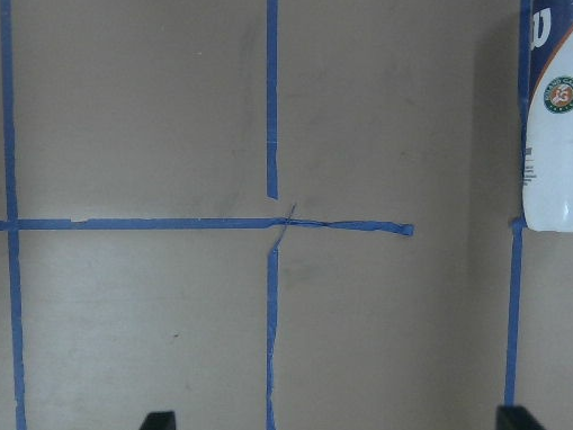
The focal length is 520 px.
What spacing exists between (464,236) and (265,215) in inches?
7.59

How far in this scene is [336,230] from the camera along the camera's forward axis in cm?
49.8

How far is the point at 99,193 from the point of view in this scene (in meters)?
0.492

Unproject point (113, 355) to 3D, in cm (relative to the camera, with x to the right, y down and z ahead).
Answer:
(-16.6, 13.5, 49.9)

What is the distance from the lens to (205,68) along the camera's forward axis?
0.488 metres

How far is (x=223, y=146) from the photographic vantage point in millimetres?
492

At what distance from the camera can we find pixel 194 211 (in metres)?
0.494

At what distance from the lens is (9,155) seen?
19.25 inches

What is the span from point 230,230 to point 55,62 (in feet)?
0.725

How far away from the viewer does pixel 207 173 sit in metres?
0.493

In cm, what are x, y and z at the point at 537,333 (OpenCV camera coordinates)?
(24.7, 11.7, 50.7)

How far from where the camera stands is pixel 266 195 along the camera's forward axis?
495mm

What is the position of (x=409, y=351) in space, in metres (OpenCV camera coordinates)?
(0.120, 0.134, 0.505)

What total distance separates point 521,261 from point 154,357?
367 mm

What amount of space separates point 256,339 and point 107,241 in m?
0.169

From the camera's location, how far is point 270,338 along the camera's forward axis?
502 millimetres

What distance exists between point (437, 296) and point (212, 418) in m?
0.249

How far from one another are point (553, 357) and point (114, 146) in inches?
18.54
